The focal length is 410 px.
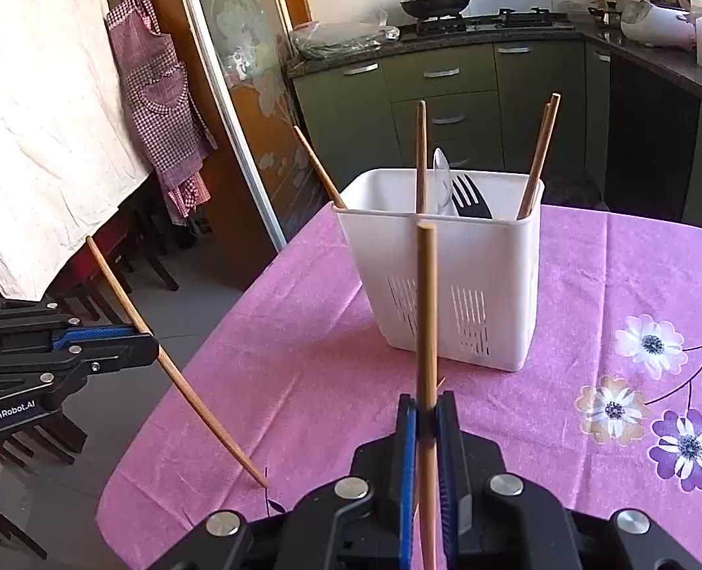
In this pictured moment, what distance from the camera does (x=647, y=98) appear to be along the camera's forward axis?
889 mm

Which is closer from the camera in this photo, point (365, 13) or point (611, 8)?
point (611, 8)

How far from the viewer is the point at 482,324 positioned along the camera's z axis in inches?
11.73

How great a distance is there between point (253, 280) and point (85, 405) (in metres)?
1.031

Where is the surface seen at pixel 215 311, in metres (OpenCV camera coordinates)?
(-0.616, 0.112, 1.786)

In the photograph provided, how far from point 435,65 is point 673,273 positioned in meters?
1.477

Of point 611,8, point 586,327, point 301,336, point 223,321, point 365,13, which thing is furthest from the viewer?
point 365,13

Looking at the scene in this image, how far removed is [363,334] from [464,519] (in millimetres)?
347

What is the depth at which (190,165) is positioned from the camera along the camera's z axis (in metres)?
1.304

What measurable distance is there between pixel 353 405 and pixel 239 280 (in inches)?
60.37

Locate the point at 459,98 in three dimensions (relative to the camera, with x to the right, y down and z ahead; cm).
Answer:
(43.8, -81.2, 159.1)

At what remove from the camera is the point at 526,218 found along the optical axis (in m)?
0.221

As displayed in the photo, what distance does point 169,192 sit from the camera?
1.315m

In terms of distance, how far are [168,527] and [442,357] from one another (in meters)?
0.304

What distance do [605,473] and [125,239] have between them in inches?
81.55

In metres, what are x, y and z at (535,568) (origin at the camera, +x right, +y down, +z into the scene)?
(0.026, 0.043, 0.046)

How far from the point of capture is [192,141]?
49.87 inches

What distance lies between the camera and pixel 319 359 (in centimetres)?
40.2

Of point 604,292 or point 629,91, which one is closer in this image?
point 604,292

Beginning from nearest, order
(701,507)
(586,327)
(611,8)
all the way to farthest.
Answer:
(701,507), (586,327), (611,8)

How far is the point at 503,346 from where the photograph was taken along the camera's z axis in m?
0.302

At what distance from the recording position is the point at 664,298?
0.322 metres

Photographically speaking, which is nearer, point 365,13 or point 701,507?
point 701,507
